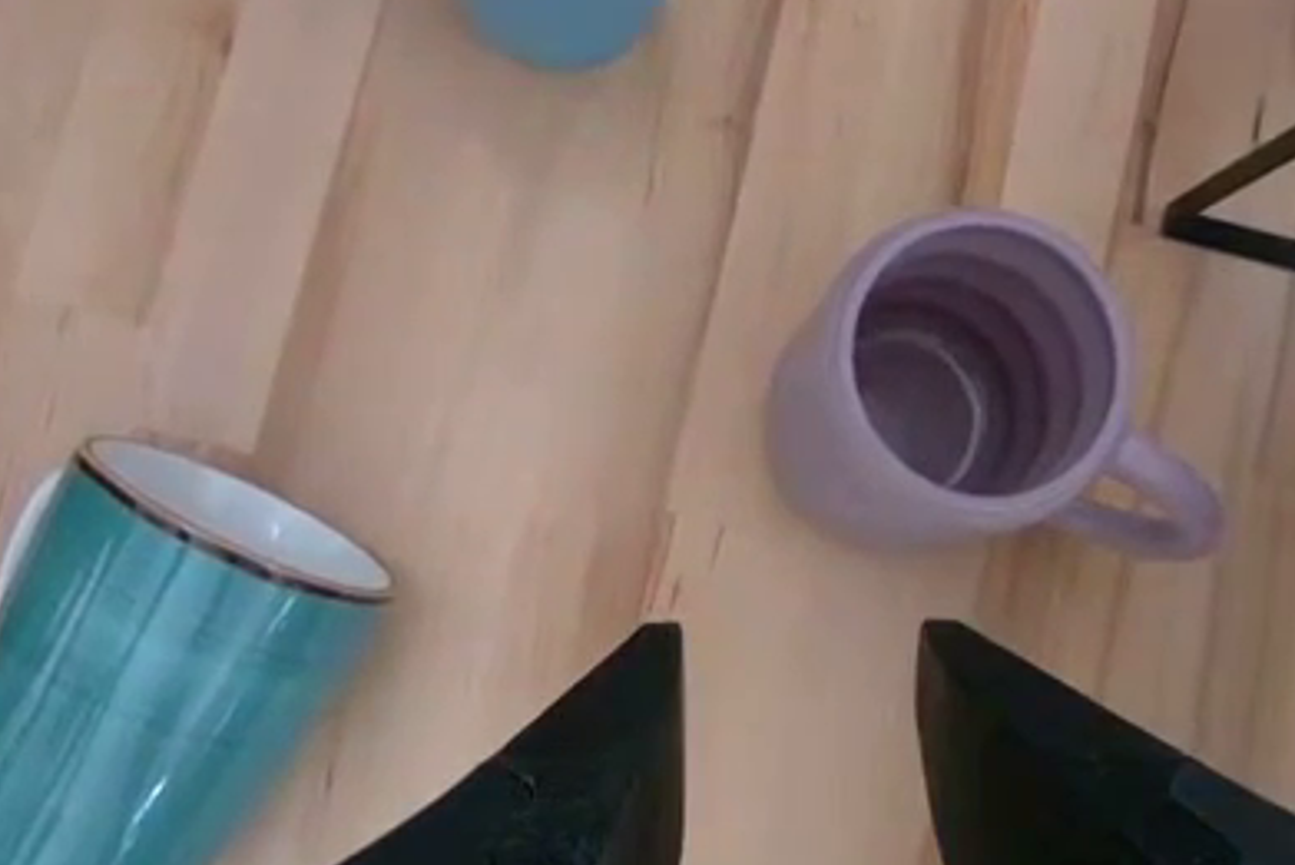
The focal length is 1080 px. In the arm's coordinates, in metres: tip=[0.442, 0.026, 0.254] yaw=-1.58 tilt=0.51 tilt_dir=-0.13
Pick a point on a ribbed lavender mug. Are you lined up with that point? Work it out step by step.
Ribbed lavender mug: pixel (978, 376)
Spot straight below the gripper: (683, 642)
Offset right in the picture: about 0.096 m
Offset up in the picture: about 0.088 m
Picture right, in the arm's axes = (cos(yaw), sin(yaw)) = (cos(-1.58), sin(-1.58)) = (-0.009, -1.000)
Picture up, in the arm's axes = (-sin(yaw), cos(yaw)) = (1.000, -0.009)
Move = offset right * picture right + offset up * picture up = 0.096 * (-0.009, -1.000) + 0.088 * (1.000, -0.009) = (0.087, -0.097) m
Goal = tip + move = (0.442, 0.026) + (0.087, -0.097) = (0.529, -0.071) m
Length of the move = sqrt(0.087^2 + (-0.097)^2) = 0.130 m
Lined up (within 0.02 m)? 0.130 >= 0.02, so no
